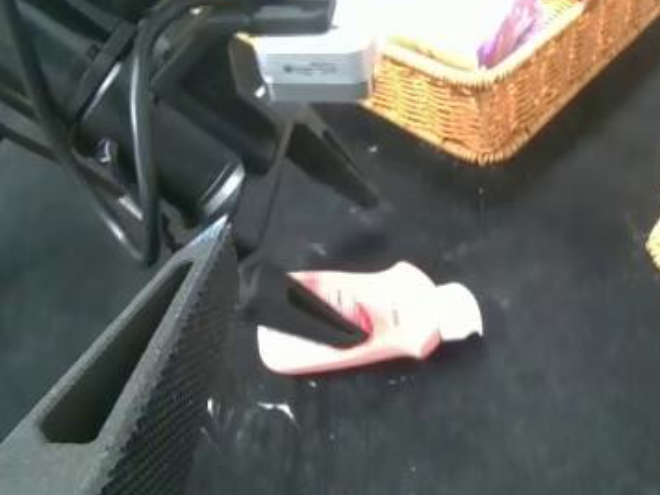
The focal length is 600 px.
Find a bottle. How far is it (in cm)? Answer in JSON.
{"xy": [412, 314], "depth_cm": 30.9}
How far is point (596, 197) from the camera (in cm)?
35.8
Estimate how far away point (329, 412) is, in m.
0.315
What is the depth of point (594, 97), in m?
0.404
